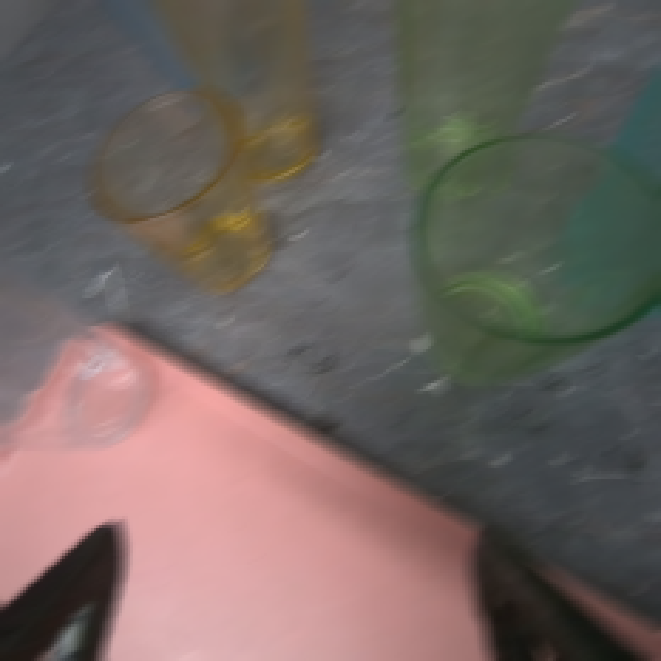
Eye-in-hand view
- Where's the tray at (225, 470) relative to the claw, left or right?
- Left
